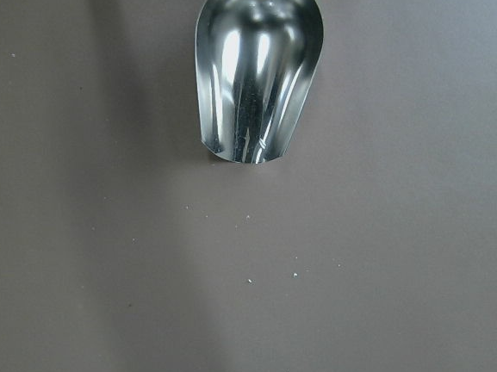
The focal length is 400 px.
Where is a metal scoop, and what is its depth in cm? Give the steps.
Position in the image: (258, 41)
Endpoints: (195, 62), (316, 62)
Apparent size = 316 - 195 = 121 px
Physical size ≈ 9.3 cm
Distance from the camera = focal length · physical size / apparent size = 400 · 9.3 / 121 = 30.7 cm
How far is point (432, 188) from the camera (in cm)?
33.8
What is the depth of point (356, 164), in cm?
33.9
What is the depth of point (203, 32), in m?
0.305
